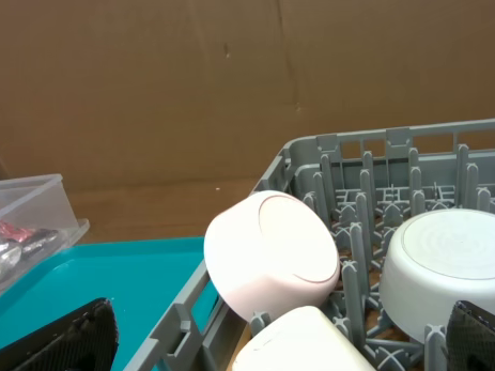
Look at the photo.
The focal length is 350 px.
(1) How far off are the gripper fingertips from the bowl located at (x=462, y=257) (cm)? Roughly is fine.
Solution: From the end effector fingertips to the bowl located at (x=462, y=257) it is 18 cm.
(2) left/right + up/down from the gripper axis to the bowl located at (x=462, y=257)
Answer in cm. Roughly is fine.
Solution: Aligning the claw with the bowl located at (x=462, y=257) in the gripper's frame takes 12 cm to the right and 6 cm down.
